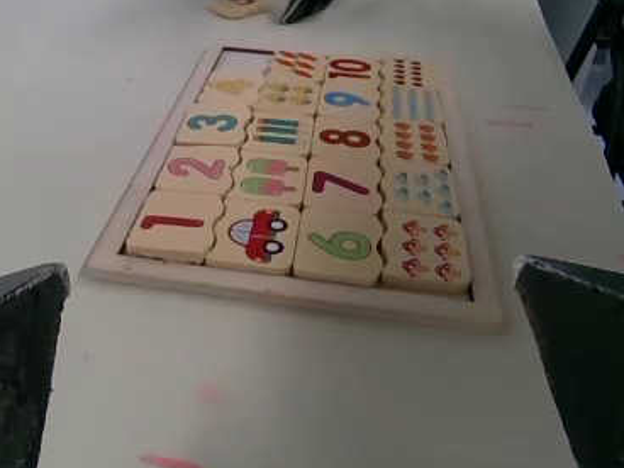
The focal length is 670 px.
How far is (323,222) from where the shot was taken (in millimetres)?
238

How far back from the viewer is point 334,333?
0.203 m

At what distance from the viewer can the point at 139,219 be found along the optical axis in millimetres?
229

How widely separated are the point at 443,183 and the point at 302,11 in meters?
0.194

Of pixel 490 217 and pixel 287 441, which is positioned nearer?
pixel 287 441

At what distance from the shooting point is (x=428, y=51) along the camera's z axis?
38.9cm

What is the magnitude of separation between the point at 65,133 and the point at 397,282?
0.162 m

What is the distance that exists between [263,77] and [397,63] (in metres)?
0.076

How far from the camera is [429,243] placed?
0.235 meters

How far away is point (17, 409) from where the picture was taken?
77mm

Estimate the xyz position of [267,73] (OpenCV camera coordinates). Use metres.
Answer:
(-0.023, -0.083, 0.343)

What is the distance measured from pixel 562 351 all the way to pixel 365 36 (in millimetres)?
336

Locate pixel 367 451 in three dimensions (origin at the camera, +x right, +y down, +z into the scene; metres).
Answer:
(0.014, 0.055, 0.172)

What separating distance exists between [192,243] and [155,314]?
1.18 inches

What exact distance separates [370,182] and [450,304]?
0.218 feet

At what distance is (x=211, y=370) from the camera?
186 mm

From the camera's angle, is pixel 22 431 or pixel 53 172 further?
pixel 53 172

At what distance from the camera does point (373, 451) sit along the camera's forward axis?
17.2 cm

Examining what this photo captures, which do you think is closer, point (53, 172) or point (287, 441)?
point (287, 441)

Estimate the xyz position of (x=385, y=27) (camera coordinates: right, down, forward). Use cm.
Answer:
(4.6, -12.8, 41.4)

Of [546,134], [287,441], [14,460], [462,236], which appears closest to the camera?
[14,460]

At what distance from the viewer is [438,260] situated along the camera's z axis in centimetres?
22.8

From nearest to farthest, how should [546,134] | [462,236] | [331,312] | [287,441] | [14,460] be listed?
[14,460]
[287,441]
[331,312]
[462,236]
[546,134]
